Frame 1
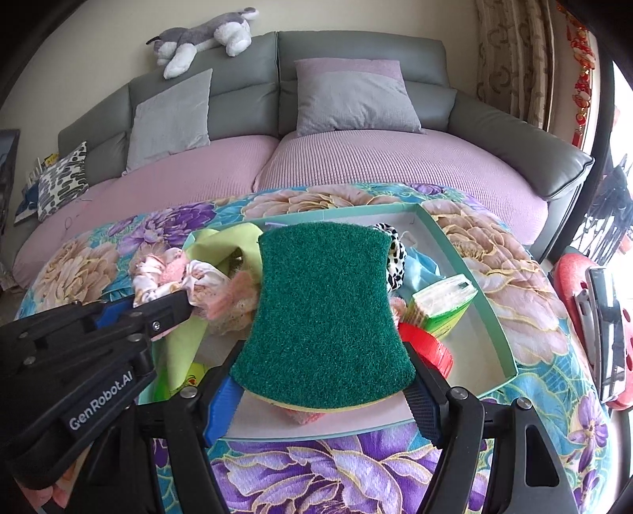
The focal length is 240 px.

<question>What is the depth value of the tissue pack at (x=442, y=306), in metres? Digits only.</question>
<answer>0.135</answer>
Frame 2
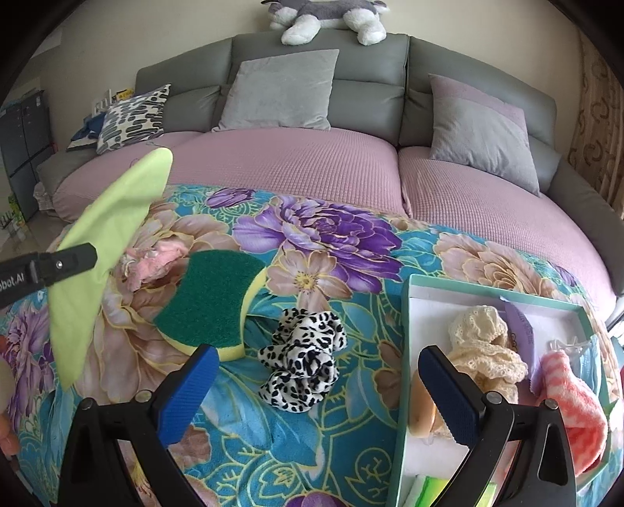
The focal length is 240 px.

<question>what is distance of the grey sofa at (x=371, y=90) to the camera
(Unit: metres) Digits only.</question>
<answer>0.666</answer>
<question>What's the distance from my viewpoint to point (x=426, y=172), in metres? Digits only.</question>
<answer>0.494</answer>
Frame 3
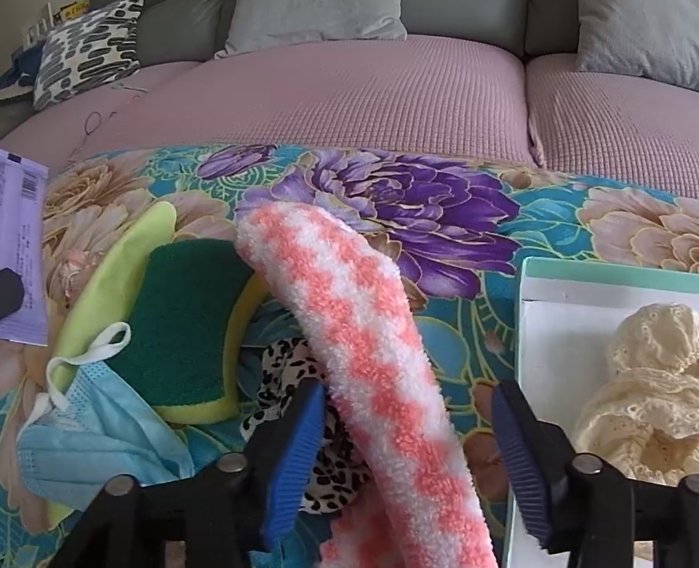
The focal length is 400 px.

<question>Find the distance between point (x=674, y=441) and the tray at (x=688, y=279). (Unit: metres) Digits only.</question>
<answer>0.095</answer>
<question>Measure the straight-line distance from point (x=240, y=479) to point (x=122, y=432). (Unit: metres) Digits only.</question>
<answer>0.099</answer>
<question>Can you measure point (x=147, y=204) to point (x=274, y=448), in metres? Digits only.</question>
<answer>0.306</answer>
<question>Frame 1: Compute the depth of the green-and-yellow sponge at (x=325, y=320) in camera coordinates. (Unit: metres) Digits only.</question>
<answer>0.101</answer>
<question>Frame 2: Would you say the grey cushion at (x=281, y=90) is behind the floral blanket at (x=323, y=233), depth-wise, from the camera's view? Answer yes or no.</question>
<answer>yes</answer>
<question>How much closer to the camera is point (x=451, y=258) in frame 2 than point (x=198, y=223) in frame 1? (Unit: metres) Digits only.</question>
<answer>0.076</answer>
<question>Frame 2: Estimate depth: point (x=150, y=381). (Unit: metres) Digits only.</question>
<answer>0.149</answer>
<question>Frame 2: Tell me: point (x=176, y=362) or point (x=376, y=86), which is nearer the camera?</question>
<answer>point (x=176, y=362)</answer>
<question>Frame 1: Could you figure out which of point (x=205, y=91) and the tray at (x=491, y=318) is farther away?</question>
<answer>point (x=205, y=91)</answer>
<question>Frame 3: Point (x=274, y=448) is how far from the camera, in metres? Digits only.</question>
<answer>0.084</answer>
